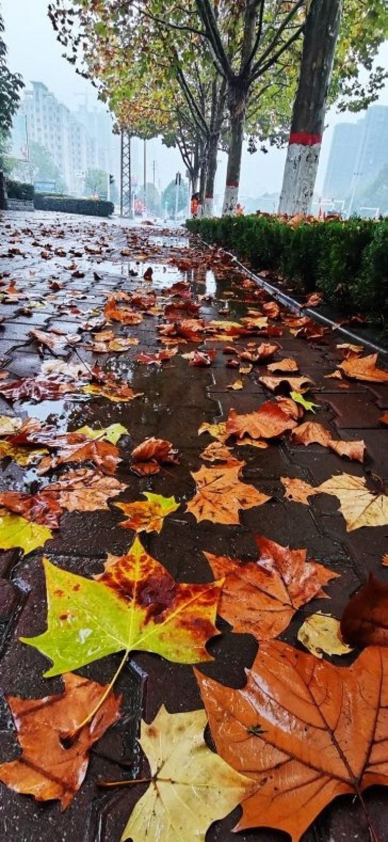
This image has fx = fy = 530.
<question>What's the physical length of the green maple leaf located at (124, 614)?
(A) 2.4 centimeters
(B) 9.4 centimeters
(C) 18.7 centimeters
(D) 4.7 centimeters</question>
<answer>C</answer>
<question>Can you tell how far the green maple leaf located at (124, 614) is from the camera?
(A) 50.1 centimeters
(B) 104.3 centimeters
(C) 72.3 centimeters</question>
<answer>A</answer>
